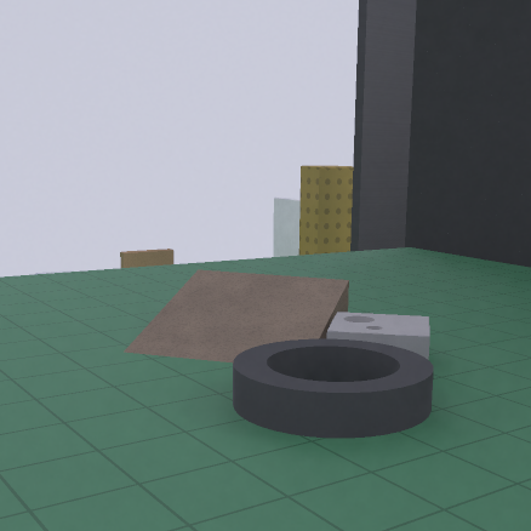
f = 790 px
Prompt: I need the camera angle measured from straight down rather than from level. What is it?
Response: 82 degrees

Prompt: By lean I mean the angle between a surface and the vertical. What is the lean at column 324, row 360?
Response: 0 degrees

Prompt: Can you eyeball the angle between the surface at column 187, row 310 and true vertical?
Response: 73 degrees

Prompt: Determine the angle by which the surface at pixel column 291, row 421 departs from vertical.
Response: 0 degrees

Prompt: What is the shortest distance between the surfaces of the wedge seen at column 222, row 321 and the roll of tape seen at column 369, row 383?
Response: 1.4 centimeters

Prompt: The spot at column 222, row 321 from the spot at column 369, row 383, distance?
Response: 20.2 centimeters

